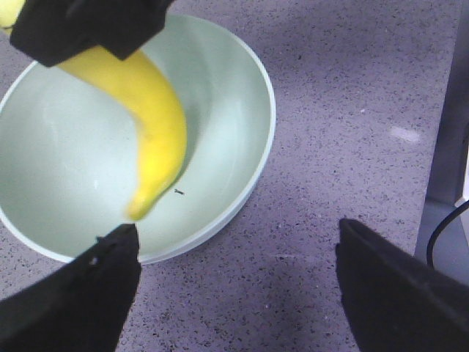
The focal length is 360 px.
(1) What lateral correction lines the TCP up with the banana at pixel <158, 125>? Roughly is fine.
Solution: left 5 centimeters
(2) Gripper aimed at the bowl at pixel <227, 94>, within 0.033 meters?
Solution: yes
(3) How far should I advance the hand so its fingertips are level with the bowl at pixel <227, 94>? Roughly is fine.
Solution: 20 centimeters
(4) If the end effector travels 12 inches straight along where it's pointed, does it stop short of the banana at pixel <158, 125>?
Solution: no
